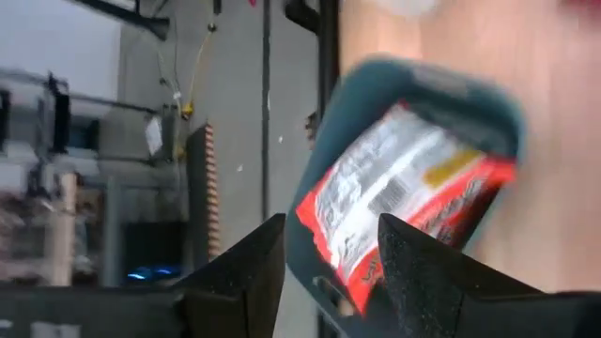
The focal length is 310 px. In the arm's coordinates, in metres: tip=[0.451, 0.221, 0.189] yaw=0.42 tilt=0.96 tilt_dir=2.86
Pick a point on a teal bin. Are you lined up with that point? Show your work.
Teal bin: at (464, 104)
Spot straight below the gripper: (473, 229)
Error right in the image ≈ 0.006 m (measured in the arm's xy plane; from this camera angle, the point appears left of the landing spot)
Error up in the image ≈ 0.086 m
Image right, in the arm's axes = (cos(yaw), sin(yaw)) = (cos(0.42), sin(0.42)) = (0.913, 0.408)
Image up, in the arm's axes = (-sin(yaw), cos(yaw)) = (-0.408, 0.913)
Move = error right * image right + error up * image up = 0.006 * (0.913, 0.408) + 0.086 * (-0.408, 0.913) = (-0.030, 0.081) m
New position = tip + move = (0.451, 0.221) + (-0.030, 0.081) = (0.421, 0.302) m
Distance to move = sqrt((-0.030)^2 + 0.081^2) = 0.086 m
Lined up (within 0.02 m)? 0.086 >= 0.02, so no
